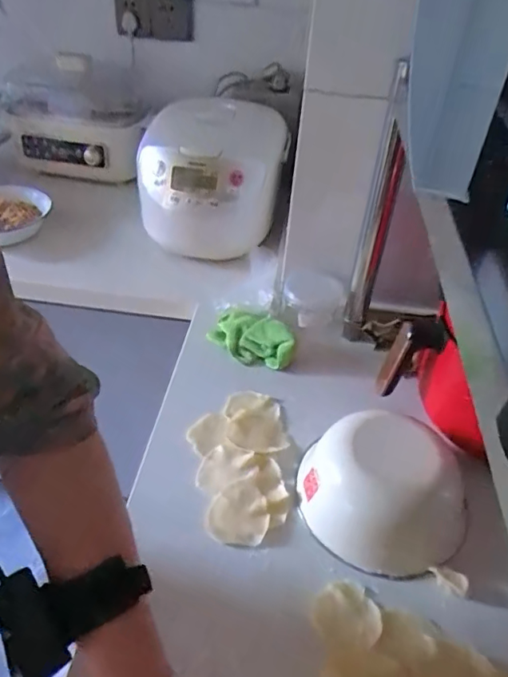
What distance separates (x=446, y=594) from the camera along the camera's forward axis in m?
0.53

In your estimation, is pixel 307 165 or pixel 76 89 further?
pixel 76 89

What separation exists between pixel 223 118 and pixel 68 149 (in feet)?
1.26

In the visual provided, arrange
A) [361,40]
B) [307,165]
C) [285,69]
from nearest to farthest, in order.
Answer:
[361,40], [307,165], [285,69]

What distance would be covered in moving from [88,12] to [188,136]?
382 millimetres

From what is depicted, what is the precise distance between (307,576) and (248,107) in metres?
0.90

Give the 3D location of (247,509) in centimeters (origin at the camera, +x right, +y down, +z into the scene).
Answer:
(-0.8, 19.2, 58.4)

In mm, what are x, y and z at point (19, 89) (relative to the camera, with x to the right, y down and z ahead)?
(-563, -599, 1251)

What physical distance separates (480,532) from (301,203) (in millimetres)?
689

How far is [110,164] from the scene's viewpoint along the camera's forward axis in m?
1.20

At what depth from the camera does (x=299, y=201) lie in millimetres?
1018

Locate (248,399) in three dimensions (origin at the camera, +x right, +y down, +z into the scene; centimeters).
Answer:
(-0.7, 8.5, 72.5)

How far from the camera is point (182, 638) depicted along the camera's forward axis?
486 millimetres

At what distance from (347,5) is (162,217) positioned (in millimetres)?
495

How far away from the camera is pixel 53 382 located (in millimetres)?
362

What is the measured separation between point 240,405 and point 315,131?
460mm

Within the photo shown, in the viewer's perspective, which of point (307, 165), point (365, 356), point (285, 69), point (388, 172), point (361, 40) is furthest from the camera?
point (285, 69)

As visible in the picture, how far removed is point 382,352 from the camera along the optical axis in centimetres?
79.9

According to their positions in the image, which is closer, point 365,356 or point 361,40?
point 361,40

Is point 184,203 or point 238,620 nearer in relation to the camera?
point 238,620

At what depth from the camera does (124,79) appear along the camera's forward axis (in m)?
1.26

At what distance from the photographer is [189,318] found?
92.2 centimetres

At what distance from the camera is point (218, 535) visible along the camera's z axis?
570mm
